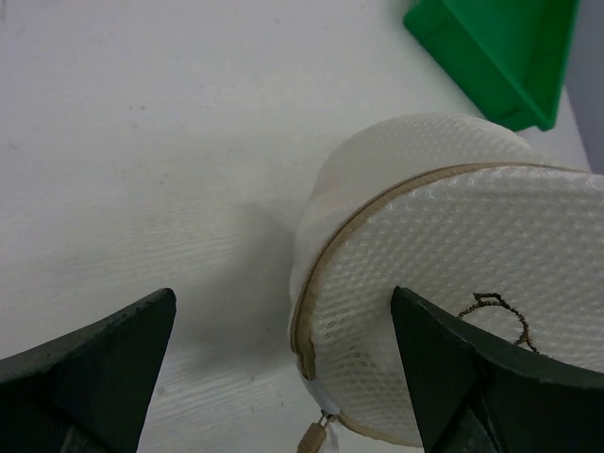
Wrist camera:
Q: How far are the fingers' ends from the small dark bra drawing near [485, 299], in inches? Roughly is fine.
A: 3 in, roughly.
